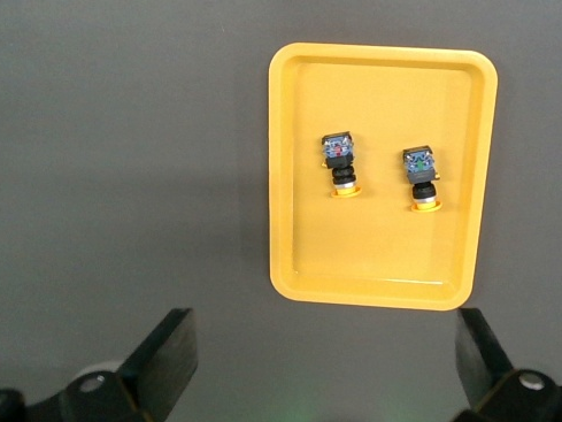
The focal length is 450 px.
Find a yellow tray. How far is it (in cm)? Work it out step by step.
Location: (360, 251)
Endpoints: (371, 305), (384, 48)
Span in the image = sqrt((384 - 371)^2 + (305 - 48)^2) = 257 px
Real span: about 33.1 cm
Distance from the camera = focal length * real span / span in the image = 450 * 33.1 / 257 = 58.0 cm
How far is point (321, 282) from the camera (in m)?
0.606
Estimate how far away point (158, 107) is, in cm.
57.1
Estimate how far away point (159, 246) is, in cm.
62.1
